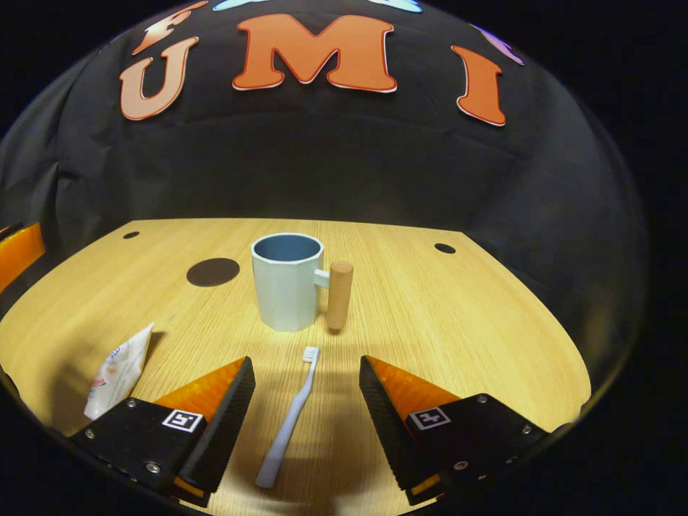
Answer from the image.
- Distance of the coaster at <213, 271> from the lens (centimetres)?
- 31.8 centimetres
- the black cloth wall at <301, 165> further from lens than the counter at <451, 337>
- Yes
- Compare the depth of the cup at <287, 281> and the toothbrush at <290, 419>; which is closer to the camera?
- The toothbrush
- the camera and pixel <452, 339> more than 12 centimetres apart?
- Yes
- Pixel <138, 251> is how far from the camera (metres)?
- 0.344 metres
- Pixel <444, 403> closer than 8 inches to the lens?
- Yes
